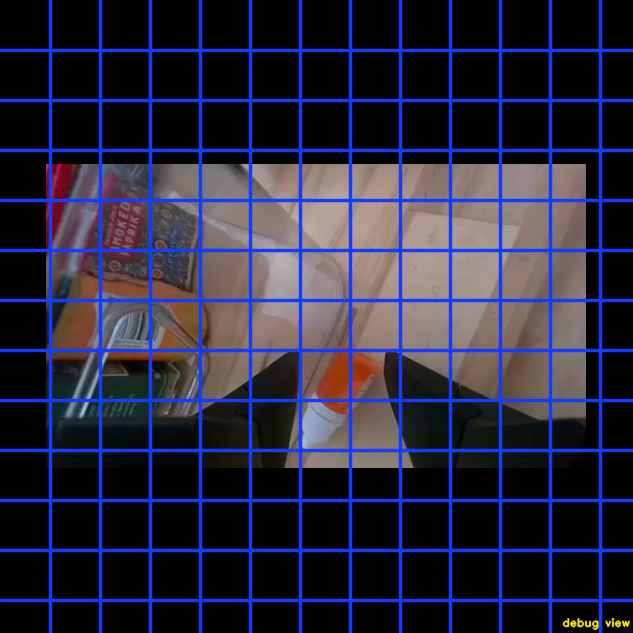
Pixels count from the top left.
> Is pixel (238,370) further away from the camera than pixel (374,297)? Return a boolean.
true
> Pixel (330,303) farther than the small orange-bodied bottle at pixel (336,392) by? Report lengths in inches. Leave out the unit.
0.8
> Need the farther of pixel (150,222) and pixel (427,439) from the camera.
pixel (150,222)
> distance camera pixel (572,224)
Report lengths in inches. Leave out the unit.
3.7
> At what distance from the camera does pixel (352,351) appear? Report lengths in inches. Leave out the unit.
4.9
